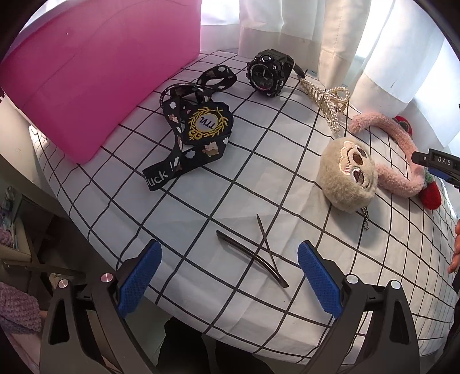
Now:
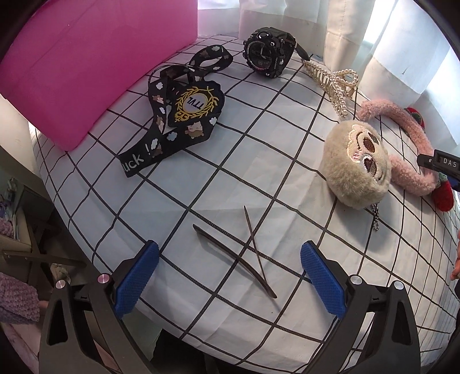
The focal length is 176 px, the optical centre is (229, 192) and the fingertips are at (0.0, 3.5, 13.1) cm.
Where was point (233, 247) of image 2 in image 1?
[249, 248]
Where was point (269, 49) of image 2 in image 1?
[271, 72]
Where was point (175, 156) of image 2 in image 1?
[193, 172]
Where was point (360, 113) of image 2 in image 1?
[351, 127]
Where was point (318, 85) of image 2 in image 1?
[313, 102]
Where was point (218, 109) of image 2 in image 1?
[229, 129]
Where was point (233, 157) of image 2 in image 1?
[244, 173]
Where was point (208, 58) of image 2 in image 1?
[214, 77]
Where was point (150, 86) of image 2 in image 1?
[164, 105]
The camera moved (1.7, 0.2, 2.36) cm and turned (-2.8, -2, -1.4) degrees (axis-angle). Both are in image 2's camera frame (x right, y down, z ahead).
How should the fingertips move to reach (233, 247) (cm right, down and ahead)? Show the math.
In image 1: (249, 248)
Lens distortion: small
Corrected for the turn = (249, 248) rotated by (2.8, 2, 1.4) degrees = (254, 239)
Disparity in x = 254 − 233 = 21 px
Pixels from centre = 254 − 229 = 25 px
Depth = (focal length × move right − pixels from centre × move ahead) ÷ disparity = (176 × 1.7 − 25 × 2.36) ÷ 21 = (299.2 − 59) ÷ 21 = 240.2 ÷ 21 = 11.4 cm
Right of the camera = (x − centre x) × depth ÷ focal length = (233 − 229) × 11.4 ÷ 176 = 0.3 cm
Down from the camera = (y − centre y) × depth ÷ focal length = (247 − 192) × 11.4 ÷ 176 = 3.6 cm
From the fingertips = (right, down, depth) − fingertips = (0.3, 3.6, 11.4) − (0.0, 3.5, 13.1) = (0.3, 0.1, -1.7) cm
Between the fingers? yes
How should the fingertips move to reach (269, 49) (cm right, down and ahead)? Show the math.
In image 1: (271, 72)
Lens distortion: large, but it has little effect on this depth
Corrected for the turn = (271, 72) rotated by (2.8, 2, 1.4) degrees = (282, 59)
Disparity in x = 282 − 269 = 13 px
Pixels from centre = 282 − 229 = 53 px
Depth = (focal length × move right − pixels from centre × move ahead) ÷ disparity = (176 × 1.7 − 53 × 2.36) ÷ 13 = (299.2 − 125.08) ÷ 13 = 174.12 ÷ 13 = 13.4 cm
Right of the camera ≈ 4.1 cm
Down from the camera ≈ -14.6 cm
From the fingertips = (right, down, depth) − fingertips = (4.1, -14.6, 13.4) − (0.0, 3.5, 13.1) = (4.1, -18.1, 0.3) cm
Between the fingers? no
